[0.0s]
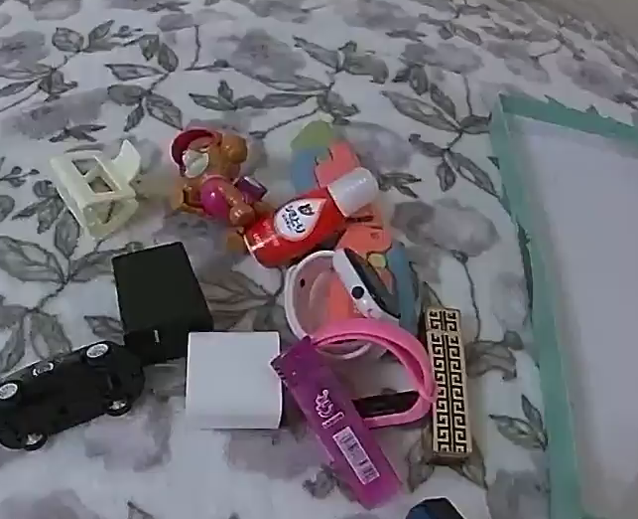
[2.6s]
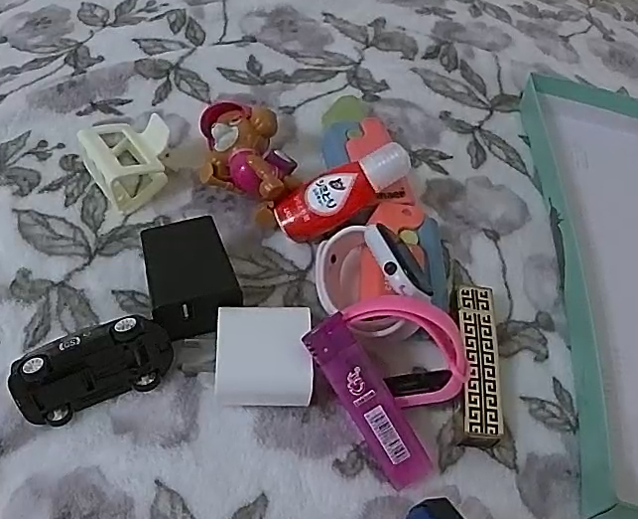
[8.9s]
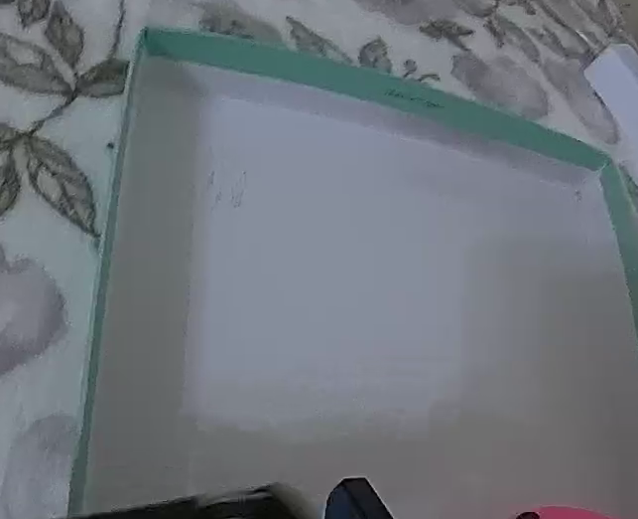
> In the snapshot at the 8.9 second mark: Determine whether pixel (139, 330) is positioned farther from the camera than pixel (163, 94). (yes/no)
No
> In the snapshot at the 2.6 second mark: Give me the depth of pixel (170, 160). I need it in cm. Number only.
35.8
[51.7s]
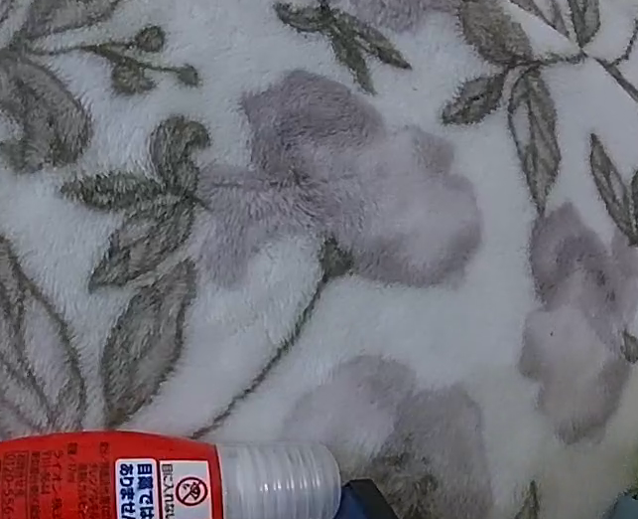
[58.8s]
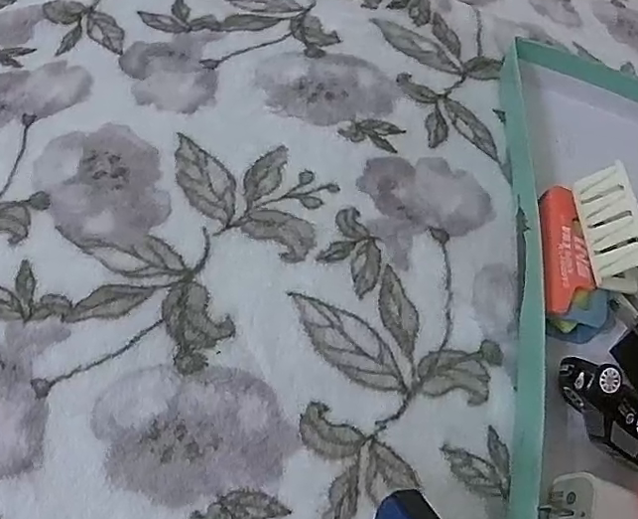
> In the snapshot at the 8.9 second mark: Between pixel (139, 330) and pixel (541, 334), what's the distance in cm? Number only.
16.4
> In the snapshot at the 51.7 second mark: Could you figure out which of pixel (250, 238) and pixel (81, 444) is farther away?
pixel (250, 238)
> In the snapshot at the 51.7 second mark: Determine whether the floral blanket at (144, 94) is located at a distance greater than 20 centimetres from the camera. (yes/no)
No
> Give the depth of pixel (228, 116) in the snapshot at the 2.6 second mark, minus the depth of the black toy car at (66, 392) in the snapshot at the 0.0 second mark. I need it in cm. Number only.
9.4
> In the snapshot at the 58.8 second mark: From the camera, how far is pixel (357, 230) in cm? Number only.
27.9
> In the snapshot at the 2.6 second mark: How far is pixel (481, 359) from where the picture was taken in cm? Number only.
28.0
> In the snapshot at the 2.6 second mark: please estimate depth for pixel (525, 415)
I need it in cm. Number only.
28.1
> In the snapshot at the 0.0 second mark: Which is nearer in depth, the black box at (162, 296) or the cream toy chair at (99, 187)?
black box
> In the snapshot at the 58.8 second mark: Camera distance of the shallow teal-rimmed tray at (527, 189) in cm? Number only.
27.7
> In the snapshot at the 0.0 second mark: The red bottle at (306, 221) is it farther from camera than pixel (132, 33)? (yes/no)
No
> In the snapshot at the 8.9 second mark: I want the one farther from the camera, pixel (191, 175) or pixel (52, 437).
pixel (191, 175)
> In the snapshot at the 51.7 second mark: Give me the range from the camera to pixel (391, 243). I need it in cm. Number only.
14.7
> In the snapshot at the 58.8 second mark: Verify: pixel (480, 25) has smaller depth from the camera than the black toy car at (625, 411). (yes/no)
No
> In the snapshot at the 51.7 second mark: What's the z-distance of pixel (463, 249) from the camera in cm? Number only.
15.4
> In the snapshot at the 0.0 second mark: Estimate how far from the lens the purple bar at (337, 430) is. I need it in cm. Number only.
25.2
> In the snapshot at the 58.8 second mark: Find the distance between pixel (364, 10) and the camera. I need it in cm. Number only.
36.3
